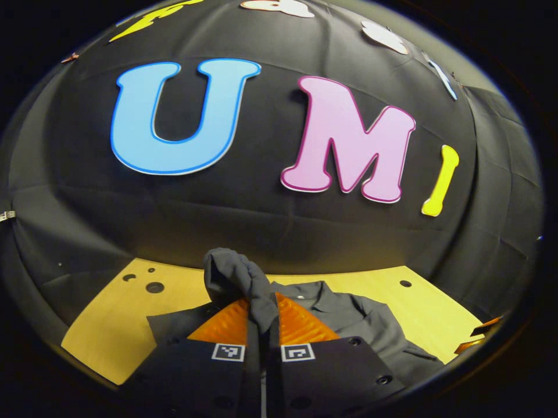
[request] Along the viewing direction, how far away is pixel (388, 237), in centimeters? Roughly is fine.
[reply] 53 cm.
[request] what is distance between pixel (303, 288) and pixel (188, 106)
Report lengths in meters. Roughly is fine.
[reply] 0.60 m.
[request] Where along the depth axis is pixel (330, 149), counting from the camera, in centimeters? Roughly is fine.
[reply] 38 cm.
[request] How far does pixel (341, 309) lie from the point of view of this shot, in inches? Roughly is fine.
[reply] 16 in.
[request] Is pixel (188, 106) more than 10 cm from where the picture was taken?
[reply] Yep.
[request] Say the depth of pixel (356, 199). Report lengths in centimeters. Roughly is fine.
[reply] 44 cm.
